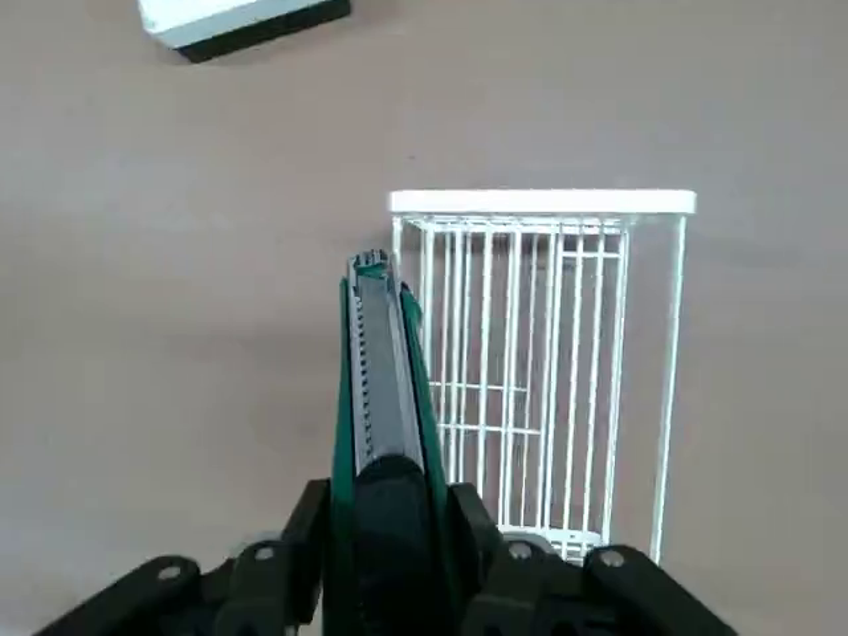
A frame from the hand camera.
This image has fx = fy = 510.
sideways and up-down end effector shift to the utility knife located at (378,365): 6 millimetres to the left, 41 millimetres up
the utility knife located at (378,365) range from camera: 154 millimetres
